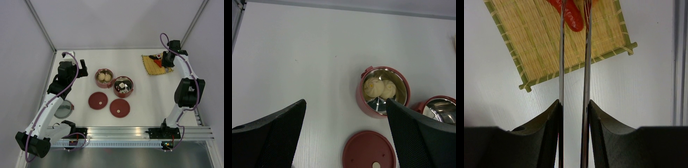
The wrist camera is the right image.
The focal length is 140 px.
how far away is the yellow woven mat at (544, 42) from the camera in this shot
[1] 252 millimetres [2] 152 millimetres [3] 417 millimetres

1

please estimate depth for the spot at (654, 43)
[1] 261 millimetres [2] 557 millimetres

1

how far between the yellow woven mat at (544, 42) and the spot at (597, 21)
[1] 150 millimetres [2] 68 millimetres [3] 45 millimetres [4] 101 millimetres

4

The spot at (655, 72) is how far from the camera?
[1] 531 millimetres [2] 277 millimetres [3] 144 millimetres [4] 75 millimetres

2

